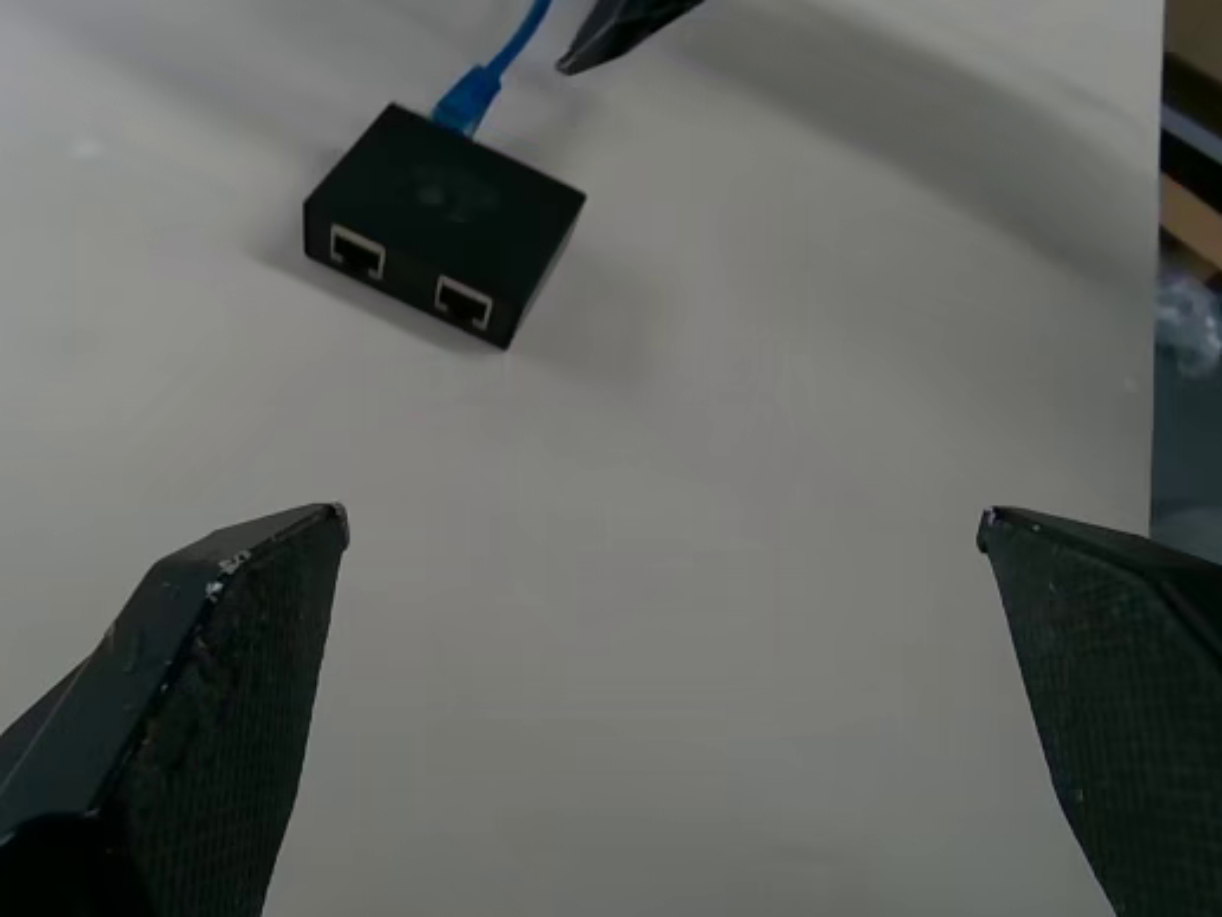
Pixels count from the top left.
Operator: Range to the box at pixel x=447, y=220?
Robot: Roughly 20.1 cm.
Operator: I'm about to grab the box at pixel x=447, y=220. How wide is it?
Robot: Probably around 5.1 cm.
